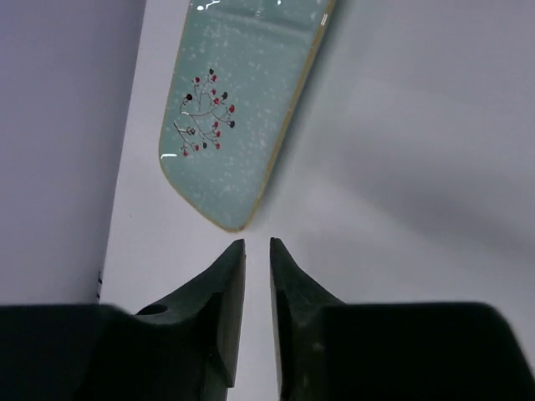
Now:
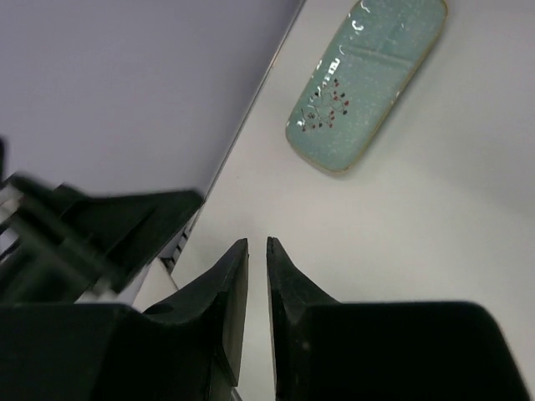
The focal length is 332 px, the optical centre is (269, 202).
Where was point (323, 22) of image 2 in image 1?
out of view
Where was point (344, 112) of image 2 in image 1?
[232, 124]
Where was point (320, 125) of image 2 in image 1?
[205, 146]
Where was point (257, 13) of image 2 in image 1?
out of view
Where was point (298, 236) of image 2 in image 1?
hidden
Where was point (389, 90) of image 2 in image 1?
[286, 86]
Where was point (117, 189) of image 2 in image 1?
out of view
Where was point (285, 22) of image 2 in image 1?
out of view
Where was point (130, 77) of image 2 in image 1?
out of view
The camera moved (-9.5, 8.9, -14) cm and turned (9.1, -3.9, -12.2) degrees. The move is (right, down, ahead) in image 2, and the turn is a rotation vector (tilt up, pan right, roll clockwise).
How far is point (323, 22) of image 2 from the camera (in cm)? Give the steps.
In image 1: out of view, so can't triangulate
Estimated depth ≈ 48.2 cm
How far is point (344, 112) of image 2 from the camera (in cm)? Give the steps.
In image 1: (232, 124)
Lens distortion: small
Without the rotation = (232, 124) rotated by (-9.1, 3.9, 12.2) degrees = (267, 174)
Parallax in x = 267 − 344 = -77 px
Pixels from centre = 267 − 269 = -2 px
Depth = (focal length × move right − pixels from centre × move ahead) / parallax = (332 × (-9.5) − (-2) × (-14)) / (-77) = (-3154 − 28) / (-77) = -3182 / (-77) = 41.3 cm
